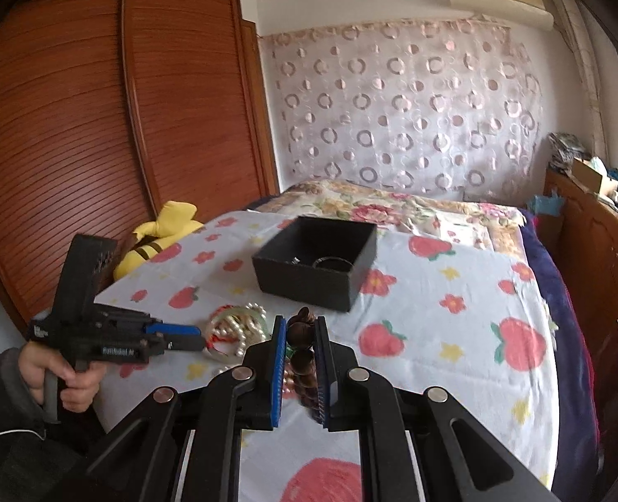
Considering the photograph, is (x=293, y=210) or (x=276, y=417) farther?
(x=293, y=210)

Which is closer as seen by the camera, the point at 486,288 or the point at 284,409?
the point at 284,409

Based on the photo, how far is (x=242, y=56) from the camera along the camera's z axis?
42.33 inches

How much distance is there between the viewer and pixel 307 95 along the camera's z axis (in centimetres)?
195.6

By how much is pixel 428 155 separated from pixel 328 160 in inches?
34.78

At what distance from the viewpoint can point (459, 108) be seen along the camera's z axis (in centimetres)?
146.2

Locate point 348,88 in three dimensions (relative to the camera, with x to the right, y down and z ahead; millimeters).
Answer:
(332, -1341, 1778)

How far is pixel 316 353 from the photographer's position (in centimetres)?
9.6

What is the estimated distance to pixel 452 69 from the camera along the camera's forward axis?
131.8 centimetres

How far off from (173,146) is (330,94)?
1.515 m

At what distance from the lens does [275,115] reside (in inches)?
85.55

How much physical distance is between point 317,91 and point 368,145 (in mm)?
649

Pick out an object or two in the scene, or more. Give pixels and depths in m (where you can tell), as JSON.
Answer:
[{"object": "open black box", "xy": [315, 267]}, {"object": "dark wooden bead bracelet", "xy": [304, 358]}, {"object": "bed", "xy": [446, 312], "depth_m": 0.262}]

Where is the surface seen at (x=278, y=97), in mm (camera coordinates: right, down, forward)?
(-266, -1429, 2059)

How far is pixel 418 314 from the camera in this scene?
268 millimetres

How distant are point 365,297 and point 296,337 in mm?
210

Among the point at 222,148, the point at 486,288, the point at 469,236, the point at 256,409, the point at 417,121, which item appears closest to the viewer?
the point at 256,409

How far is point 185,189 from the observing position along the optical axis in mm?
998
